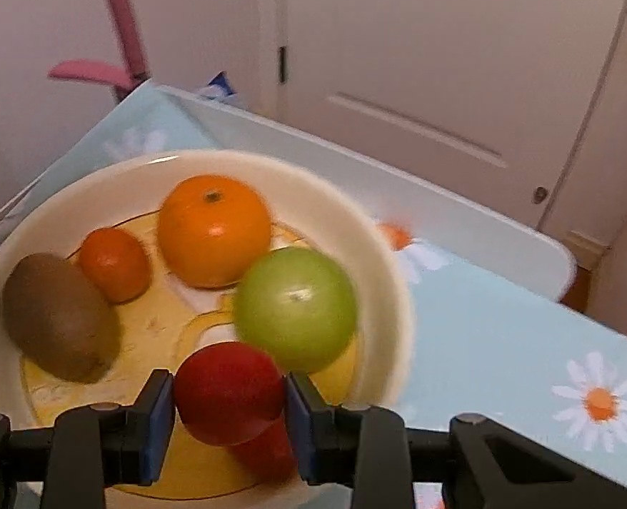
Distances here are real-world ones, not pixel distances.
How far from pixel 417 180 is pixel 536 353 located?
10.8 centimetres

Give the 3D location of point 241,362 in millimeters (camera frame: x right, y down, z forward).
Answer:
(-18, 27, 131)

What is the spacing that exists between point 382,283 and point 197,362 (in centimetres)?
12.6

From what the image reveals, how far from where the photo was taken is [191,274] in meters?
0.240

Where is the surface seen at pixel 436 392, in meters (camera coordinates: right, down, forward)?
(0.059, 0.063, 0.238)

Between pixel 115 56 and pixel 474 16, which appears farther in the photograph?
pixel 474 16

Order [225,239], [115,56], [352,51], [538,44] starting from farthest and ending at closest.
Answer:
[352,51], [538,44], [115,56], [225,239]

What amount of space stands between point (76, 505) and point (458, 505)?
6.1 cm

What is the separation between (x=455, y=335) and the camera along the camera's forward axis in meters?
0.258

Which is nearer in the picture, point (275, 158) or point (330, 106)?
point (275, 158)

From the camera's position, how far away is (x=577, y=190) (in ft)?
3.792

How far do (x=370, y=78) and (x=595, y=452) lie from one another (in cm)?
114.6

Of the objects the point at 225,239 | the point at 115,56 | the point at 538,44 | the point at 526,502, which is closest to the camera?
the point at 526,502

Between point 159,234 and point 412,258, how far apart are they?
133mm

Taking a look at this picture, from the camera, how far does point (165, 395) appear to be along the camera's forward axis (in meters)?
0.117

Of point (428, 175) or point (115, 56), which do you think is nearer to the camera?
point (115, 56)

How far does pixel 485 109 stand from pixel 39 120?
924 millimetres

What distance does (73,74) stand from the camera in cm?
47.4

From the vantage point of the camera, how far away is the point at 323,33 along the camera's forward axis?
1204mm

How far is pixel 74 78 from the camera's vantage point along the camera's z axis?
0.477 meters

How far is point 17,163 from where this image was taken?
76.1 centimetres

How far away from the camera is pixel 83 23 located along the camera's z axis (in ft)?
2.502

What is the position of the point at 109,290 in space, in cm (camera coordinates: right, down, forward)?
(-9.4, 1.7, 23.4)
